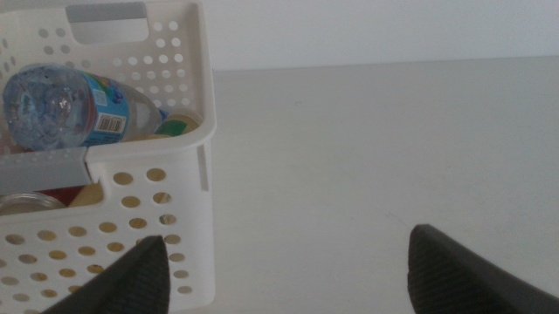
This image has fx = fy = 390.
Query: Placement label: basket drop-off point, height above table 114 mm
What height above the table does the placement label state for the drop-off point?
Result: 114 mm
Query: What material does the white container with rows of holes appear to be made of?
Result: White plastic
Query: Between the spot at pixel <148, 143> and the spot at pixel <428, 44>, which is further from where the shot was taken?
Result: It would be the spot at pixel <428, 44>.
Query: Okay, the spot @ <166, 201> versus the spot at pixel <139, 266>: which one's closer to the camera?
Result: The spot at pixel <139, 266>.
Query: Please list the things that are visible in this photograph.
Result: The photograph shows a white perforated basket holding a plastic bottle and other items, a pale flat surface, and two dark gripper fingers at the lower edge.
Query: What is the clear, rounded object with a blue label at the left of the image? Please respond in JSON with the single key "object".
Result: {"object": "bottle"}
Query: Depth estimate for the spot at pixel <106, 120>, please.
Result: 29.7 centimetres from the camera.
